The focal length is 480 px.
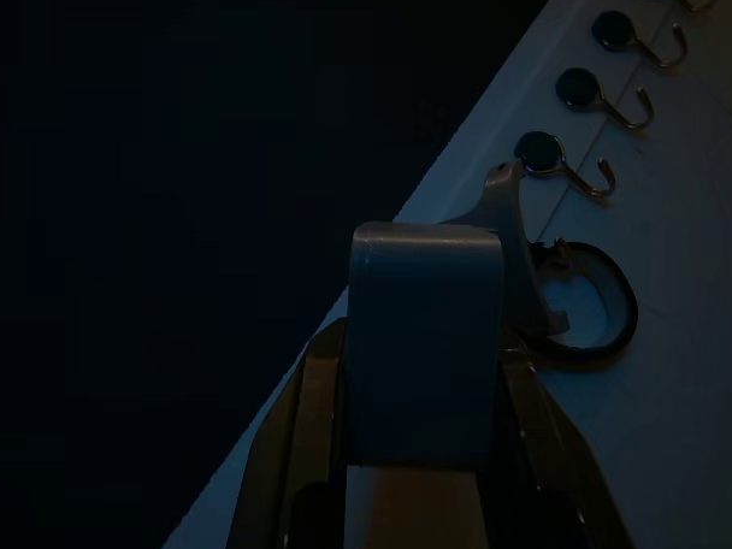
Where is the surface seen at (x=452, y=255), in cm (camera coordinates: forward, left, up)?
(8.0, -1.4, 0.3)

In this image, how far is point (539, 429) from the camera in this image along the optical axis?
71mm

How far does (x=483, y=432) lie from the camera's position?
0.079 metres

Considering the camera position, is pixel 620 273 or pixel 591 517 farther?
pixel 620 273

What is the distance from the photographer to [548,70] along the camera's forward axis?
0.245 metres

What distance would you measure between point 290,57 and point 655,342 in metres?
0.220

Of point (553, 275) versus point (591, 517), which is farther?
point (553, 275)

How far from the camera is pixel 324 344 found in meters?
0.091

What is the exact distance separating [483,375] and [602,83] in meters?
0.222

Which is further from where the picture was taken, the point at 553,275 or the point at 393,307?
the point at 553,275

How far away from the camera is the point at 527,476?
0.215 ft

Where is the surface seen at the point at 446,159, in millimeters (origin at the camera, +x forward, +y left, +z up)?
(233, -39, 55)

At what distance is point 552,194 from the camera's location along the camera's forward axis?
22.1 cm

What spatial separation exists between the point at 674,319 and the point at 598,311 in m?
0.032

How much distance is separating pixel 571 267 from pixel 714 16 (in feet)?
0.585

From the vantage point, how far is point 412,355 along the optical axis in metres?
0.080

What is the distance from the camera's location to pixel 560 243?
20.4cm

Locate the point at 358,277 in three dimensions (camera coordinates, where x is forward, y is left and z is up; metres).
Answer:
(0.081, 0.001, -0.001)

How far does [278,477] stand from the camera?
0.066m

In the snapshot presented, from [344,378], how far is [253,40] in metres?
0.231

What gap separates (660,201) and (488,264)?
186mm
